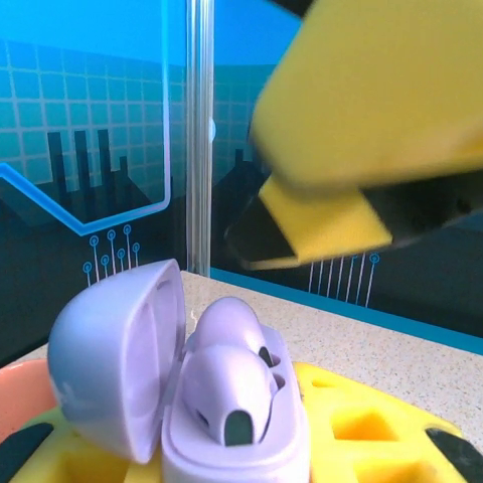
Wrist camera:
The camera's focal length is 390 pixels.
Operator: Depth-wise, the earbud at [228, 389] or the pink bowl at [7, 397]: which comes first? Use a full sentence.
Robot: Of the two, the earbud at [228, 389] and the pink bowl at [7, 397], the one nearest the camera is the earbud.
